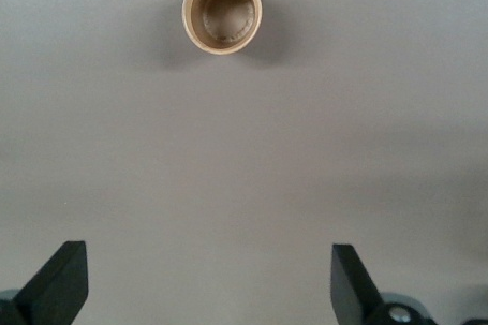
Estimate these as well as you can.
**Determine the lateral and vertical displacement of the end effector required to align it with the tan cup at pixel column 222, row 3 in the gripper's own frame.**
left by 0.3 inches and up by 5.5 inches

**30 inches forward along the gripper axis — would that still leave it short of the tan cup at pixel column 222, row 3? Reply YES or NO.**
NO

